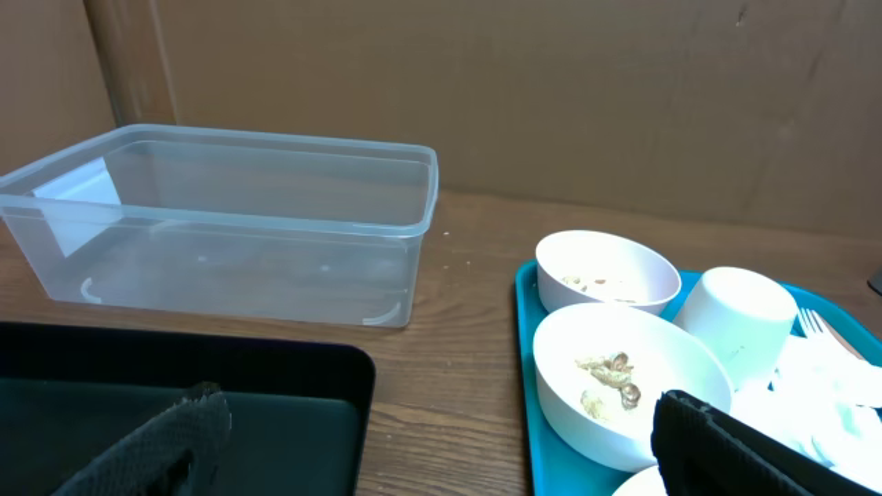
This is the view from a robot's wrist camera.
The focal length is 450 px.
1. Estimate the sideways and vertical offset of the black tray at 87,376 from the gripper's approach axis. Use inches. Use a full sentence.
To center the black tray at 87,376 on the tool axis, the gripper moves 9 inches to the left and 5 inches down.
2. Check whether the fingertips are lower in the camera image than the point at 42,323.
Yes.
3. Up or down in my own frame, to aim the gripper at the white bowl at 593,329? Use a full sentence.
For pointing at the white bowl at 593,329, the required vertical shift in gripper coordinates is down.
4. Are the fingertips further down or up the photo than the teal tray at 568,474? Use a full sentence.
In the photo, the fingertips appear further up.
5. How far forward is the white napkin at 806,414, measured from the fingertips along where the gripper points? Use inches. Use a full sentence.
Moving straight along its axis, the tool tip reaches the level of the white napkin at 806,414 after 6 inches.
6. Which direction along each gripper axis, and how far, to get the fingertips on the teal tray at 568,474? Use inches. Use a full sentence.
In the end effector's own frame, reaching the teal tray at 568,474 takes a move of 3 inches to the right, 6 inches down and 4 inches forward.
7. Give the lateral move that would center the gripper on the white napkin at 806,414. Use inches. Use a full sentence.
Seen from the wrist camera, the white napkin at 806,414 is offset from the fingertips by 9 inches to the right.
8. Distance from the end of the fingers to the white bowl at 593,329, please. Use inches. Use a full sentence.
The Euclidean distance from the gripper fingertips to the white bowl at 593,329 is 10 inches.
